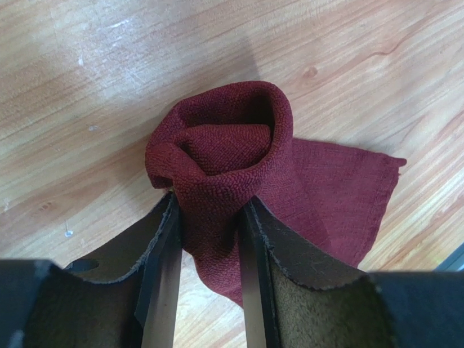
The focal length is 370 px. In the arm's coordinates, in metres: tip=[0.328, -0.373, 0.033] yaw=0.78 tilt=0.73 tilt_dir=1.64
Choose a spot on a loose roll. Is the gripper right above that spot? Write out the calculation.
Loose roll: at (228, 141)
Going straight down, the gripper lands at: (189, 177)
Error right in the image ≈ 0.004 m
Error up in the image ≈ 0.024 m
Image right, in the arm's axes = (cos(yaw), sin(yaw)) = (cos(0.78), sin(0.78)) = (0.711, 0.703)
Image up, in the arm's axes = (-sin(yaw), cos(yaw)) = (-0.703, 0.711)
Move = error right × image right + error up × image up = 0.004 × (0.711, 0.703) + 0.024 × (-0.703, 0.711) = (-0.014, 0.020) m
New position = tip + move = (0.328, -0.373) + (-0.014, 0.020) = (0.314, -0.353) m
Length of the move = √((-0.014)² + 0.020²) = 0.024 m
Lined up (within 0.02 m)? 0.024 ≥ 0.02, so no
